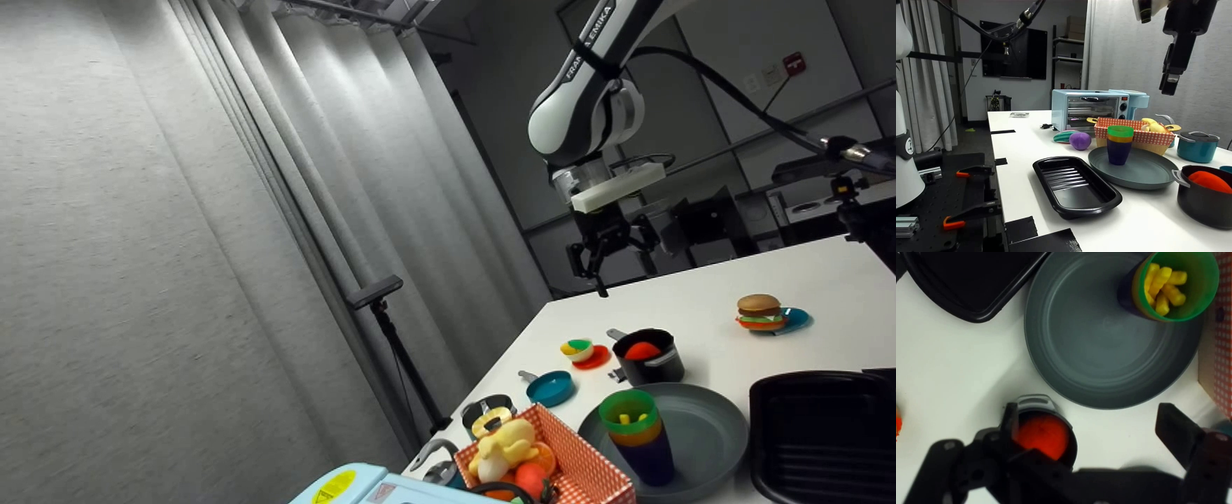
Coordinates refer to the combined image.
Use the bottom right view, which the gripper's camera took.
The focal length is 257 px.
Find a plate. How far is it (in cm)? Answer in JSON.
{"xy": [1098, 346], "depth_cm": 39.5}
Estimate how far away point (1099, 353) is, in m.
0.398
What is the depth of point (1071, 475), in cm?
8.5
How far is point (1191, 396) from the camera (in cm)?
42.6
